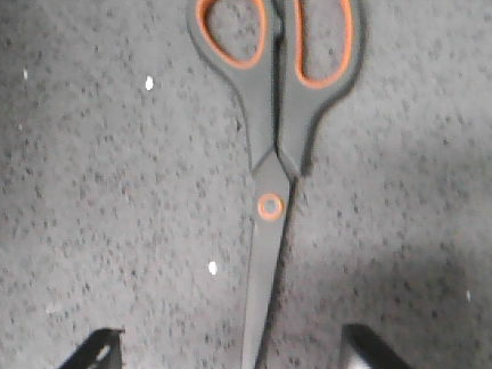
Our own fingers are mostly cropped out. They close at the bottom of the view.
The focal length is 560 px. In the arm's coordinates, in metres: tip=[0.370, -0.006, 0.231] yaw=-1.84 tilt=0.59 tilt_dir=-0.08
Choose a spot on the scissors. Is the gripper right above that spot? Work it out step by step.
Scissors: pixel (279, 130)
Where the gripper would land: (271, 352)
Gap right in the picture ~ 0.009 m
Gap up in the picture ~ 0.095 m
Picture right, in the arm's axes = (cos(yaw), sin(yaw)) = (cos(-1.84), sin(-1.84)) = (-0.266, -0.964)
Picture up, in the arm's axes = (-sin(yaw), cos(yaw)) = (0.964, -0.266)
Move = gap right * picture right + gap up * picture up = 0.009 * (-0.266, -0.964) + 0.095 * (0.964, -0.266) = (0.089, -0.034) m
Goal = tip + move = (0.370, -0.006) + (0.089, -0.034) = (0.459, -0.040) m
Distance to move = sqrt(0.089**2 + (-0.034)**2) = 0.095 m
Lined up (within 0.02 m)? 0.095 >= 0.02, so no
